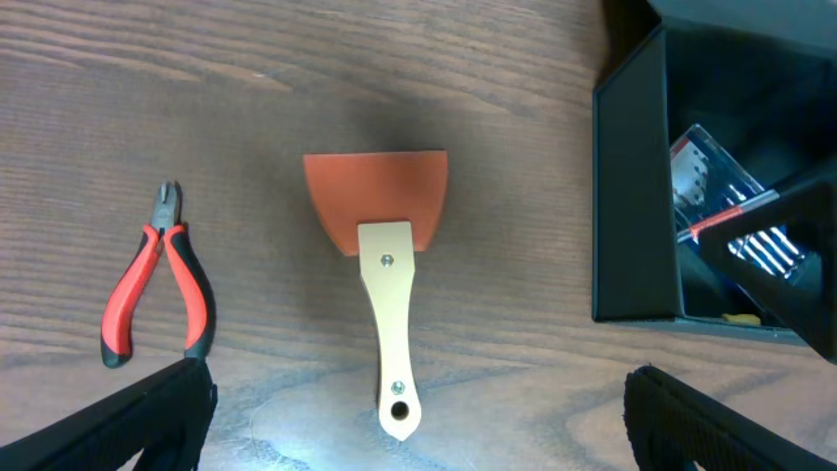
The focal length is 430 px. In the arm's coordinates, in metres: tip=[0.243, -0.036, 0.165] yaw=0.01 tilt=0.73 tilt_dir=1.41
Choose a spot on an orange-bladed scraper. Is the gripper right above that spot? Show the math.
Orange-bladed scraper: at (375, 190)
Where the gripper would land: (375, 363)
Offset right in the picture ≈ -0.004 m
Offset up in the picture ≈ 0.109 m
Picture right, in the arm's axes = (cos(yaw), sin(yaw)) = (cos(0.01), sin(0.01)) = (1.000, 0.010)
Picture up, in the arm's axes = (-sin(yaw), cos(yaw)) = (-0.010, 1.000)
Move = offset right · picture right + offset up · picture up = -0.004 · (1.000, 0.010) + 0.109 · (-0.010, 1.000) = (-0.005, 0.109) m
Goal = tip + move = (0.243, -0.036) + (-0.005, 0.109) = (0.238, 0.073) m
Distance to move = √((-0.005)² + 0.109²) = 0.109 m
Lined up (within 0.02 m)? 0.109 ≥ 0.02, so no
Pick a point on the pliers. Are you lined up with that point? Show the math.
Pliers: at (166, 229)
Where the gripper would land: (375, 363)
Offset right in the picture ≈ -0.128 m
Offset up in the picture ≈ 0.075 m
Picture right, in the arm's axes = (cos(yaw), sin(yaw)) = (cos(0.01), sin(0.01)) = (1.000, 0.010)
Picture up, in the arm's axes = (-sin(yaw), cos(yaw)) = (-0.010, 1.000)
Move = offset right · picture right + offset up · picture up = -0.128 · (1.000, 0.010) + 0.075 · (-0.010, 1.000) = (-0.129, 0.074) m
Goal = tip + move = (0.243, -0.036) + (-0.129, 0.074) = (0.114, 0.038) m
Distance to move = √((-0.129)² + 0.074²) = 0.149 m
Lined up (within 0.02 m)? 0.149 ≥ 0.02, so no
